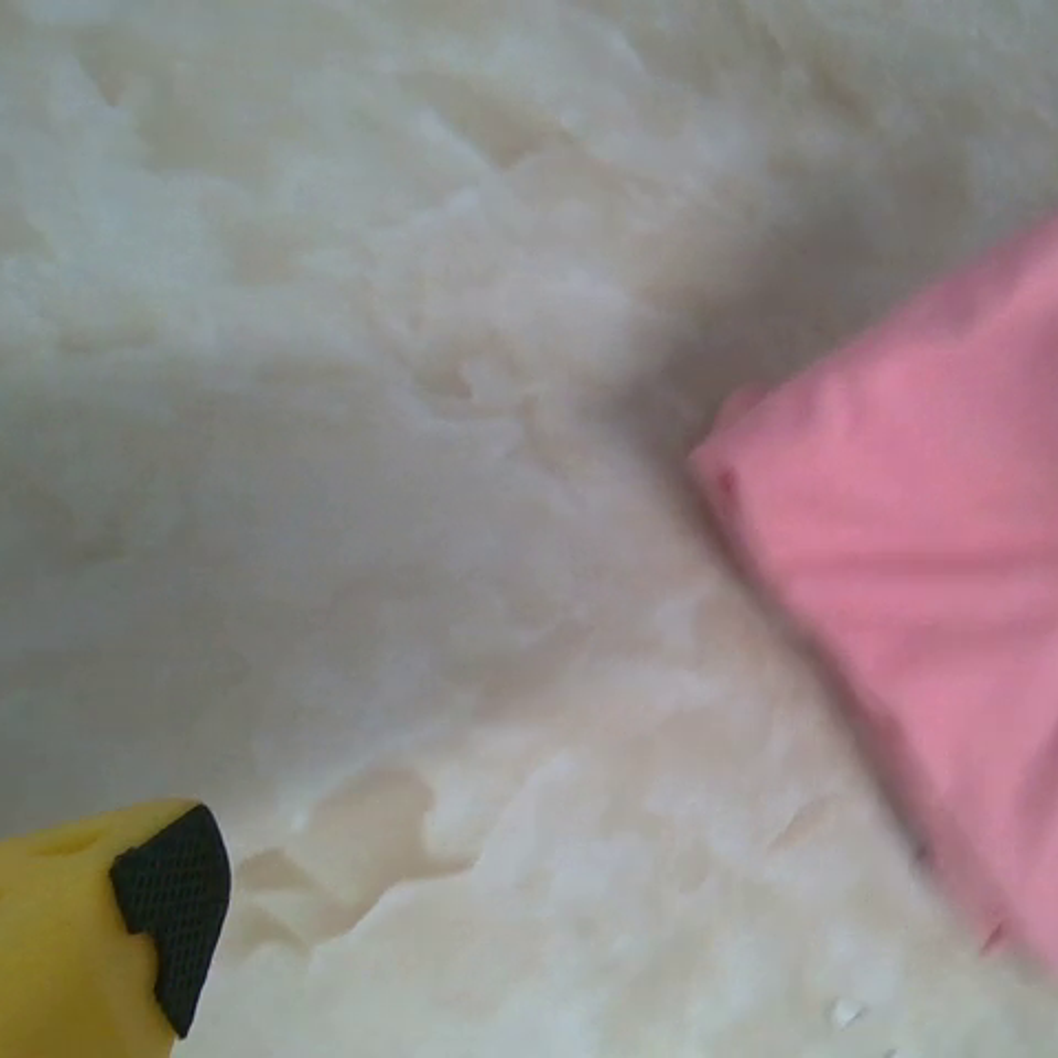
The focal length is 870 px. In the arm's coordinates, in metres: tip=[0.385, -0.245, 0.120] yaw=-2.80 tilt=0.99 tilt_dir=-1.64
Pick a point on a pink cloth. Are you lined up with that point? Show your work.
Pink cloth: at (918, 494)
Going straight down, the gripper lands at: (392, 880)
Error right in the image ≈ 0.107 m
Error up in the image ≈ 0.092 m
Image right, in the arm's axes = (cos(yaw), sin(yaw)) = (cos(-2.80), sin(-2.80)) = (-0.942, -0.335)
Image up, in the arm's axes = (-sin(yaw), cos(yaw)) = (0.335, -0.942)
Move = error right · image right + error up · image up = 0.107 · (-0.942, -0.335) + 0.092 · (0.335, -0.942) = (-0.070, -0.123) m
Target = tip + move = (0.385, -0.245) + (-0.070, -0.123) = (0.315, -0.368) m
Length of the move = √((-0.070)² + (-0.123)²) = 0.142 m
Lined up (within 0.02 m)? 0.142 ≥ 0.02, so no
